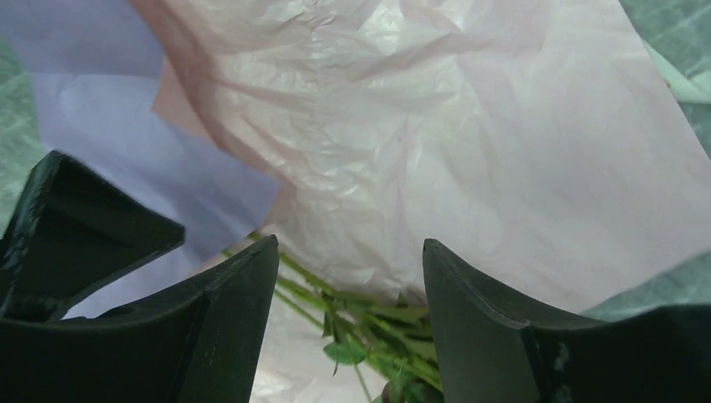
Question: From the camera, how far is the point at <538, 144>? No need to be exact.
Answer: 0.24 m

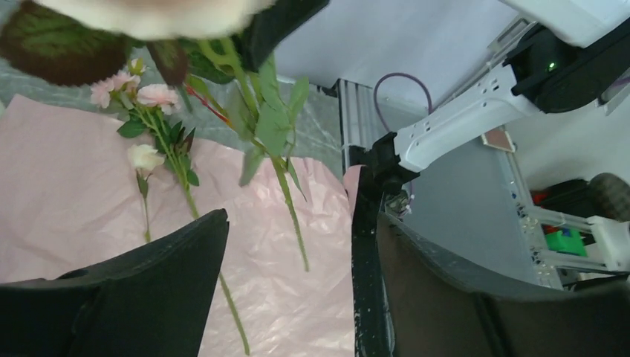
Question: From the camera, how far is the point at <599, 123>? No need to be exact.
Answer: 1.40 m

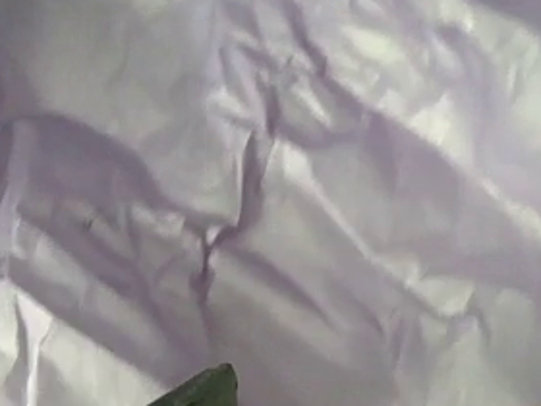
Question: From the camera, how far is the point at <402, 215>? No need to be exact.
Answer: 0.18 m

